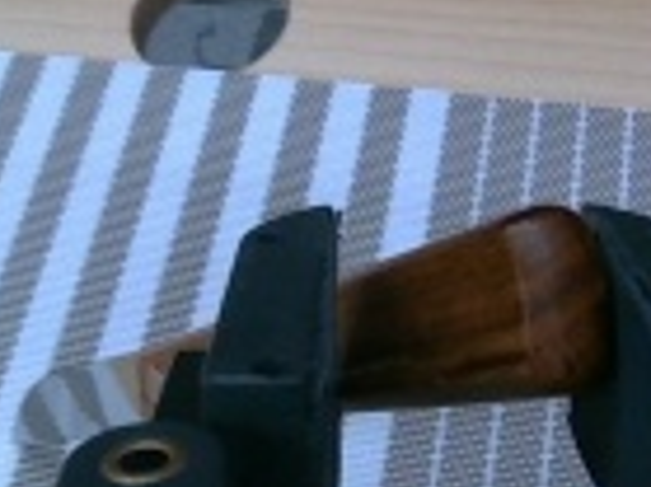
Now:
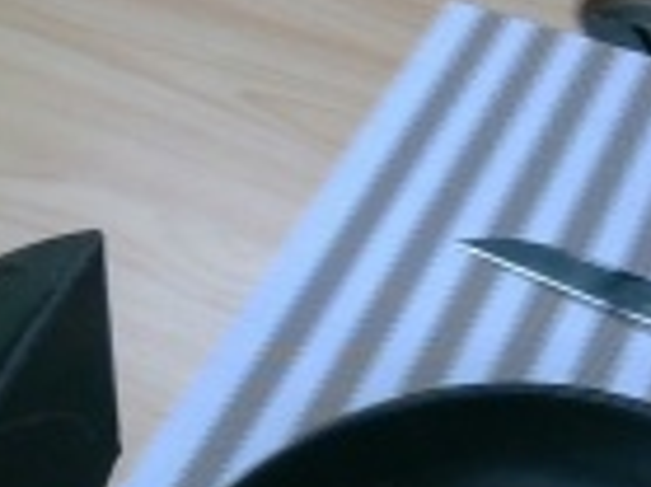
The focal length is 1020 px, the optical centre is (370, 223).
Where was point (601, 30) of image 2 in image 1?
[163, 48]
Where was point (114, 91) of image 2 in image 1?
out of view
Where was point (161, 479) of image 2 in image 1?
out of view
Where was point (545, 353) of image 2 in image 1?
out of view
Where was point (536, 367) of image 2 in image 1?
out of view
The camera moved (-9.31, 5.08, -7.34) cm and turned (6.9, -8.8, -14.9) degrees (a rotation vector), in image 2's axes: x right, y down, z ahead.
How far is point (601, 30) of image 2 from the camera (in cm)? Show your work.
In image 1: (163, 48)
Lens distortion: small
With the camera's turn undone = (163, 48) rotated by (-6.9, 8.8, 14.9) degrees = (357, 147)
Parallax in x = 357 − 601 = -244 px
Pixels from centre = 357 − 370 = -13 px
Depth = (focal length × move right − pixels from centre × move ahead) ÷ parallax = (1020 × (-9.31) − (-13) × (-7.34)) ÷ (-244) = (-9496.2 − 95.42) ÷ (-244) = -9591.62 ÷ (-244) = 39.3 cm
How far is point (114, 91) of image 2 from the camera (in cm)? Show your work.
In image 1: out of view, so can't triangulate
Estimated depth ≈ 39.4 cm
